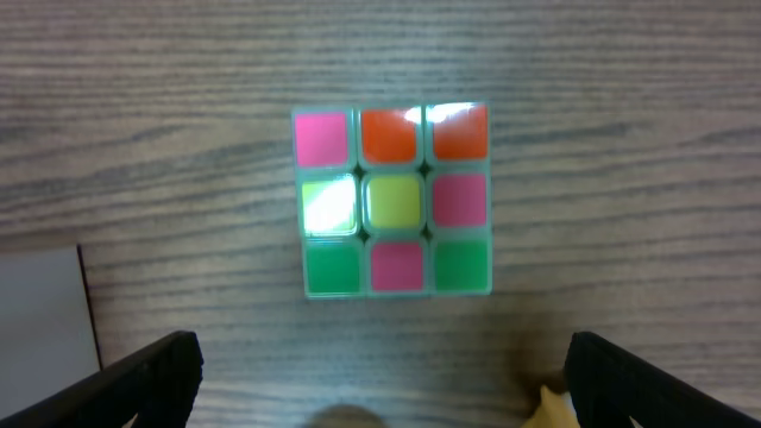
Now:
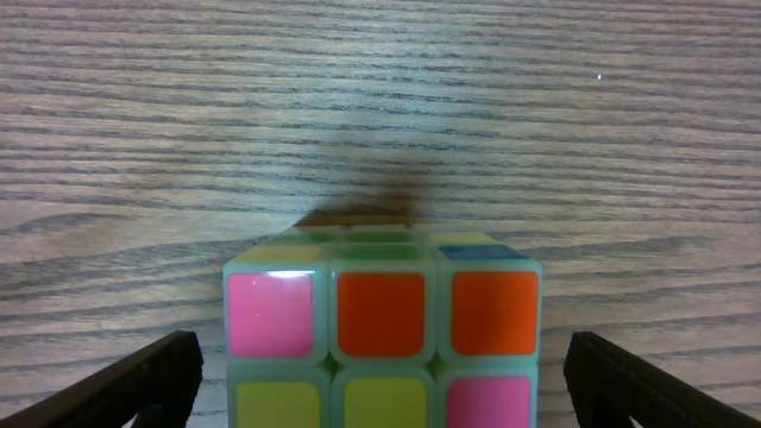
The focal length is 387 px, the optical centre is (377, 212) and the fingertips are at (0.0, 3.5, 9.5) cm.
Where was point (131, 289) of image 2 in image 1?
[212, 179]
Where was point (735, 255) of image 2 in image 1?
[672, 135]
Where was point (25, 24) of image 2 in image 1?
out of view
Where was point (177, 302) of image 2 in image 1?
[247, 187]
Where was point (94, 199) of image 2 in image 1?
[183, 113]
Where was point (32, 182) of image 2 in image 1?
[140, 103]
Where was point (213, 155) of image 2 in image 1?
[266, 75]
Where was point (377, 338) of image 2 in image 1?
[387, 151]
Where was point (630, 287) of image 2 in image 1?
[587, 164]
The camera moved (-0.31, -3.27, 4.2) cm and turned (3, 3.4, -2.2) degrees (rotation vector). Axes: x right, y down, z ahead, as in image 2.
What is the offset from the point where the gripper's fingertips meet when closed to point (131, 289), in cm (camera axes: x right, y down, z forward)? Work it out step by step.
Match in image 1: (212, 179)
Lens distortion: small
Corrected for the turn = (212, 179) rotated by (-3, -3.4, 2.2) degrees = (186, 192)
Disparity in y = 192 - 289 = -97 px
Pixels from centre = 192 - 212 = -20 px
Depth = (focal length * move down - pixels from centre * move ahead) / disparity = (387 * (-3.27) - (-20) * 4.2) / (-97) = (-1265.49 - (-84)) / (-97) = -1181.49 / (-97) = 12.2 cm
Right of the camera = (x - centre x) * depth / focal length = (131 - 377) * 12.2 / 387 = -7.8 cm
Down from the camera = (y - centre y) * depth / focal length = (289 - 212) * 12.2 / 387 = 2.4 cm
Offset = (right, down, depth) - fingertips = (-7.8, 2.4, 12.2) - (0.0, 3.5, 9.5) = (-7.8, -1.1, 2.7) cm
If I closed now, would that point be between the fingertips? no
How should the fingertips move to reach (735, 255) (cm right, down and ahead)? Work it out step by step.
Match in image 1: (672, 135)
Lens distortion: small
Corrected for the turn = (672, 135) rotated by (-3, -3.4, 2.2) degrees = (637, 169)
Disparity in x = 637 - 735 = -98 px
Pixels from centre = 637 - 377 = 260 px
Depth = (focal length * move right - pixels from centre * move ahead) / disparity = (387 * (-0.31) - 260 * 4.2) / (-98) = (-119.97 - 1092) / (-98) = -1211.97 / (-98) = 12.4 cm
Right of the camera = (x - centre x) * depth / focal length = (735 - 377) * 12.4 / 387 = 11.5 cm
Down from the camera = (y - centre y) * depth / focal length = (255 - 212) * 12.4 / 387 = 1.4 cm
Offset = (right, down, depth) - fingertips = (11.5, 1.4, 12.4) - (0.0, 3.5, 9.5) = (11.5, -2.1, 2.9) cm
If I closed now, would that point be between the fingertips? no
